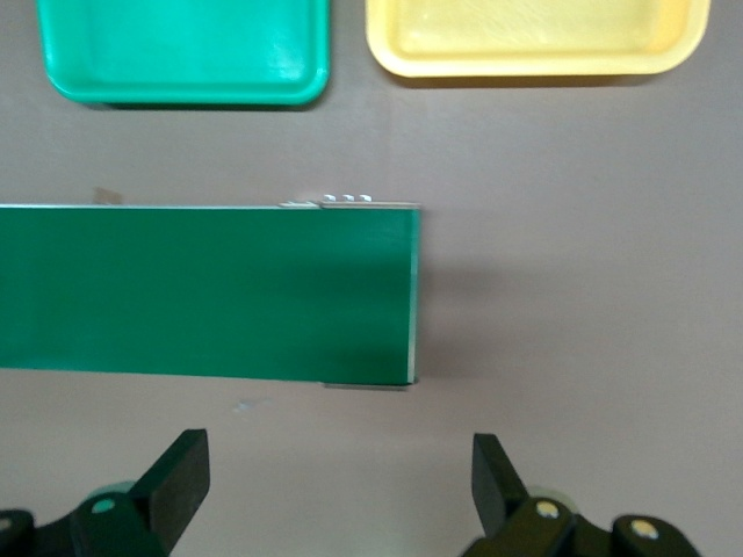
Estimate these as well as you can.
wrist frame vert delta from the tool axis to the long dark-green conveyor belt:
0.025 m up
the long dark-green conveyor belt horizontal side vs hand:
left
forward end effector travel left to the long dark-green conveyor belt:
0.223 m
